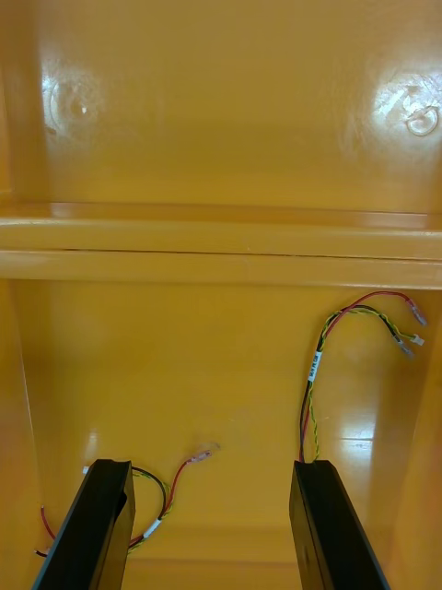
Q1. What's the spatial distance between the point at (x=415, y=362) and the point at (x=372, y=28)? (in meters)
A1. Roughly 0.219 meters.

Q2. Give me the range from the camera to the point at (x=175, y=491). (in meters)
A2. I'd say 0.297 meters.

Q3. What distance is the point at (x=33, y=384) from the camera at? (in meters)
A3. Around 0.270 meters.

Q4. How far away does the point at (x=372, y=28) sit from the point where this was shot? (in meters)
A4. The camera is 0.206 meters from the point at (x=372, y=28).

Q5. Can you tell how far the point at (x=335, y=87) is from the camera? (in meters)
A5. The point at (x=335, y=87) sits about 0.215 meters away.

Q6. What is the distance between the camera and the point at (x=180, y=364)? (in meters)
A6. 0.265 meters or so.

Q7. Calculate the distance from the point at (x=180, y=364) to the point at (x=223, y=331). (in meters)
A7. Looks like 0.041 meters.

Q8. Report the depth value at the point at (x=223, y=331). (in meters)
A8. Estimated at 0.258 meters.

